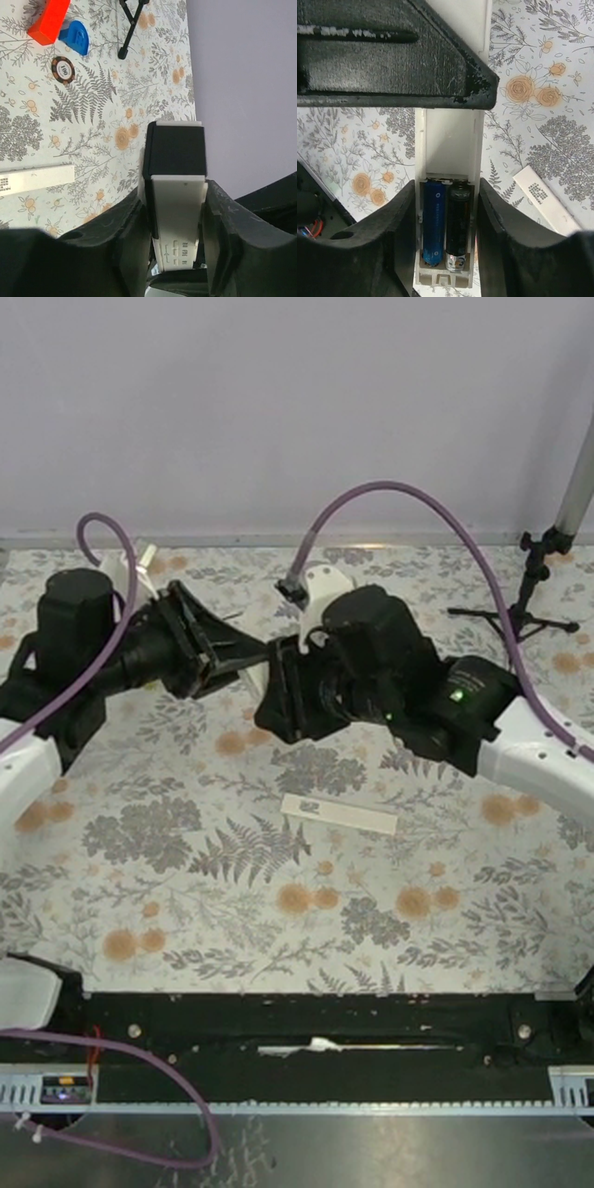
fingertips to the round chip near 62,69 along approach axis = 26 cm
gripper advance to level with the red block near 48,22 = 27 cm
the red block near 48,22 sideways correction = 18 cm to the left
